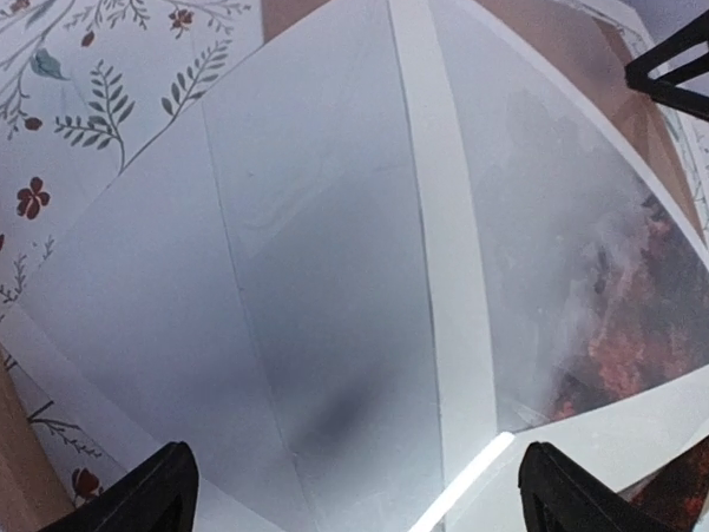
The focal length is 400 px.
What's the depth of the spot at (417,100) in this frame? [centimeters] Just the number. 17.5
What's the depth of the spot at (315,275) in this frame? [centimeters] Just the number. 14.4
What's the depth of the spot at (601,254) in this frame? [centimeters] Just the number. 18.5
